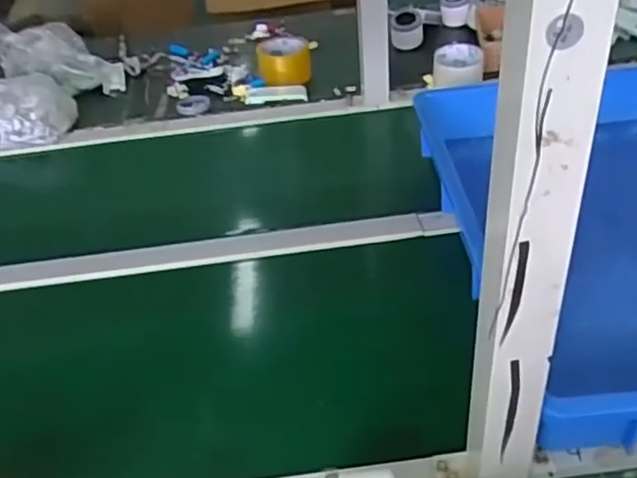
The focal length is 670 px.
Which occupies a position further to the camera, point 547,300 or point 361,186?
point 361,186

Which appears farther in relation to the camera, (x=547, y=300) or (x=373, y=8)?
(x=373, y=8)

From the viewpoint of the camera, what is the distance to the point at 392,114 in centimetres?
117.2

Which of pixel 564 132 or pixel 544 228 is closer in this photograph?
pixel 564 132

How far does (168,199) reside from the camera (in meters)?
1.174

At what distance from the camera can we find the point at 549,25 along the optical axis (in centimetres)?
30.3

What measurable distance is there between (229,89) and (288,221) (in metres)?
0.266

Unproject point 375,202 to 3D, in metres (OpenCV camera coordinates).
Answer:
(0.106, -0.068, 1.251)

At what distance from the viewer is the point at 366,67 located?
3.611 ft

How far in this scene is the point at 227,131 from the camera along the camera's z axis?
1158mm

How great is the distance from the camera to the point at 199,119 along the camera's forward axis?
1.161m

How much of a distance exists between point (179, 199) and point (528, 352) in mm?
852

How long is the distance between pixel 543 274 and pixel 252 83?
3.093 feet

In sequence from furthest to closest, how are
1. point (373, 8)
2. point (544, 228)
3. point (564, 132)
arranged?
point (373, 8) > point (544, 228) > point (564, 132)

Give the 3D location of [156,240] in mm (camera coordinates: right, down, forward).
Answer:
(-290, 2, 1195)

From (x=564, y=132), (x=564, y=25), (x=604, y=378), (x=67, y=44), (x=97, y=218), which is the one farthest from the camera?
(x=67, y=44)

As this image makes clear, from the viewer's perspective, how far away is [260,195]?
121.8 centimetres

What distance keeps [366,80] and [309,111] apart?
0.116 meters

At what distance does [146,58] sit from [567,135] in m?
1.187

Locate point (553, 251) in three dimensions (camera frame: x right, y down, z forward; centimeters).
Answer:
(13.6, 0.7, 38.6)

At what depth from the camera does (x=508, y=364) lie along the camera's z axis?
0.446m

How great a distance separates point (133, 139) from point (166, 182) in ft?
0.308

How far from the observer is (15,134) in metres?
1.098
